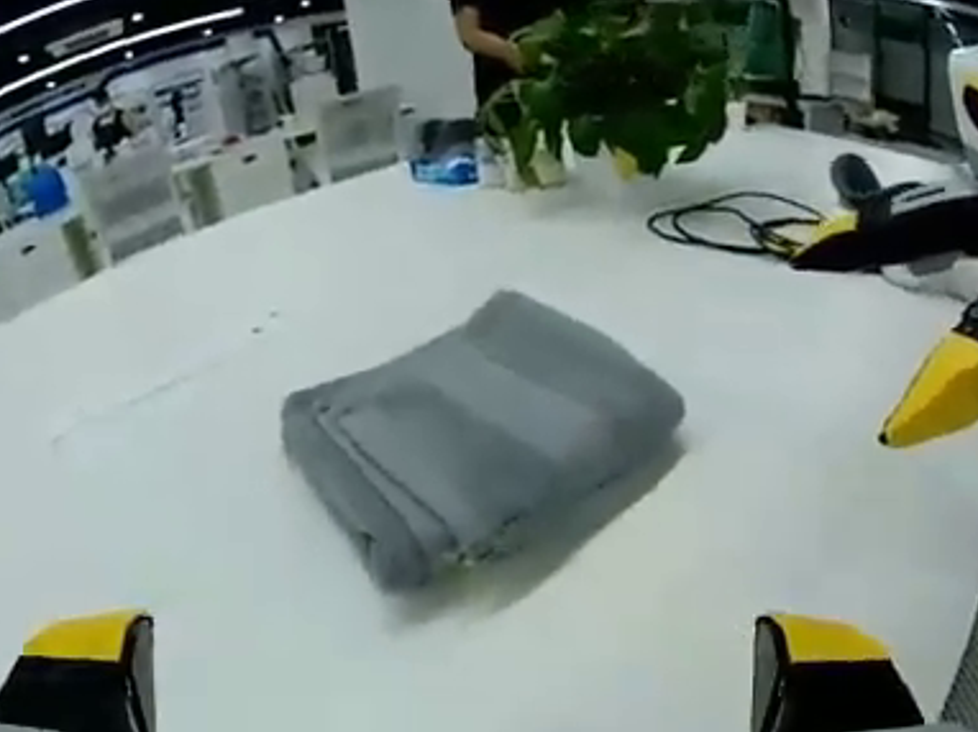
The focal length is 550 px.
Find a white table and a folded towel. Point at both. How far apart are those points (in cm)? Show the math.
White table: pixel (190, 728), depth ≈ 18.7 cm
Folded towel: pixel (477, 428), depth ≈ 29.9 cm
Offset across the image ≈ 18.9 cm
Depth offset = 29.9 − 18.7 = 11.2 cm
Total distance = √(offset across the image² + depth offset²) = √(18.9² + 11.2²) = 22.0 cm
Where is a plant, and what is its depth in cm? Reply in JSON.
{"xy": [618, 75], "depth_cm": 60.2}
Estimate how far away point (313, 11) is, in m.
4.814
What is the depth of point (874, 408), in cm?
31.6
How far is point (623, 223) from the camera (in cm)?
66.8
